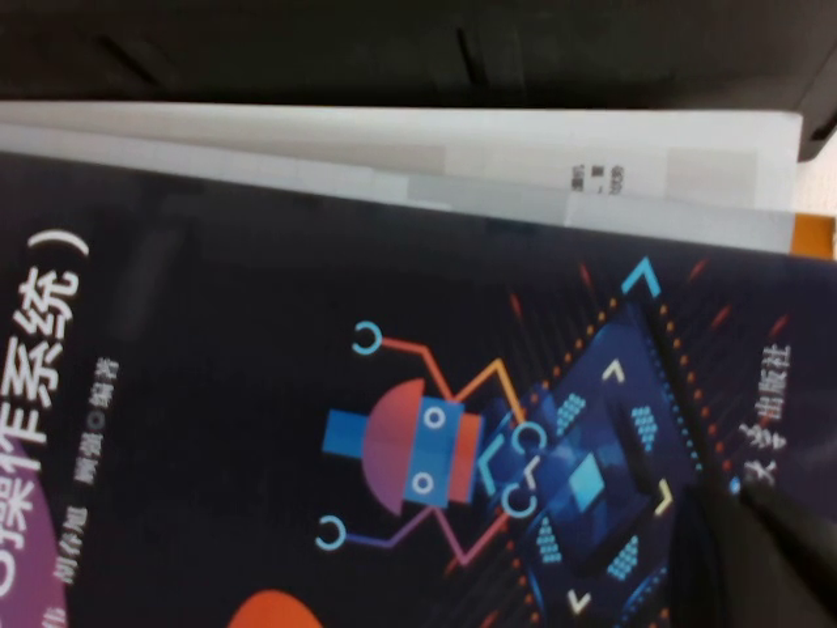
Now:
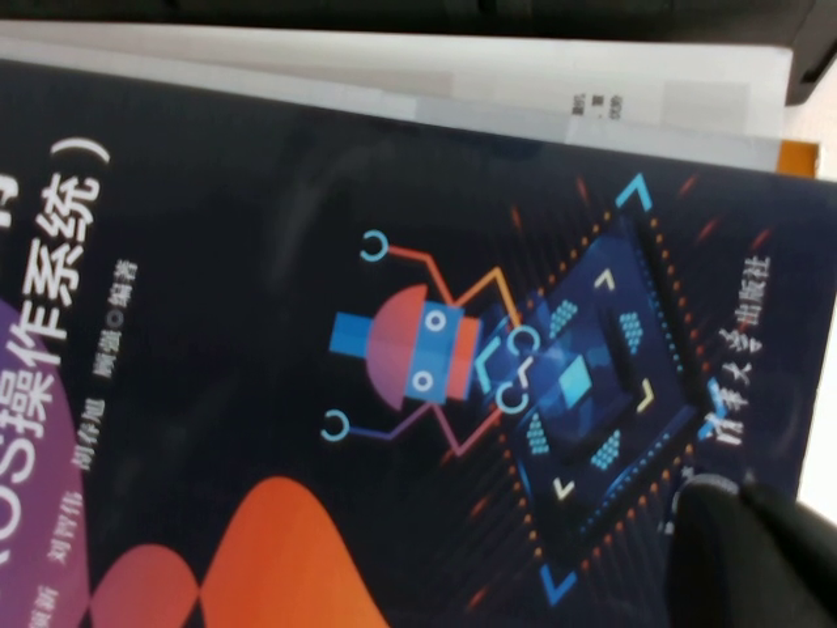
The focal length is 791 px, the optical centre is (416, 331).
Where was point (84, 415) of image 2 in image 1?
[66, 524]
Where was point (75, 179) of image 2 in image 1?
[53, 274]
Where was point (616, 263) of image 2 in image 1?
[625, 353]
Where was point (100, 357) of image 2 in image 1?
[81, 462]
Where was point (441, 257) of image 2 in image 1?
[438, 349]
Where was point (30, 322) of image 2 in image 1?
[8, 425]
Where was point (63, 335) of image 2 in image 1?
[43, 439]
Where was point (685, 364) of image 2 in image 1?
[705, 462]
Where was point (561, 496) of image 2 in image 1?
[577, 610]
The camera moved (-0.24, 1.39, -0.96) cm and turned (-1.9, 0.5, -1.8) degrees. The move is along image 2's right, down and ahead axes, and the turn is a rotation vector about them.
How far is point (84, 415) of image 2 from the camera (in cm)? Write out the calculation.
Same point in image 1: (66, 524)
Lens distortion: small
With the camera's turn undone = (66, 524) rotated by (1.9, -0.5, 1.8) degrees = (55, 486)
Parallax in y = 486 - 415 = 71 px
Pixels from centre = 486 - 331 = 155 px
Depth = (focal length * move down - pixels from centre * move ahead) / parallax = (791 * 1.39 - 155 * (-0.96)) / 71 = (1099.49 - (-148.8)) / 71 = 1248.29 / 71 = 17.6 cm
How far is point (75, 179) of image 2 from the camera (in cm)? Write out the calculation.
Same point in image 1: (53, 274)
Lens distortion: small
With the camera's turn undone = (53, 274) rotated by (1.9, -0.5, 1.8) degrees = (46, 236)
Parallax in y = 236 - 179 = 57 px
Pixels from centre = 236 - 331 = -95 px
Depth = (focal length * move down - pixels from centre * move ahead) / parallax = (791 * 1.39 - (-95) * (-0.96)) / 57 = (1099.49 - 91.2) / 57 = 1008.29 / 57 = 17.7 cm
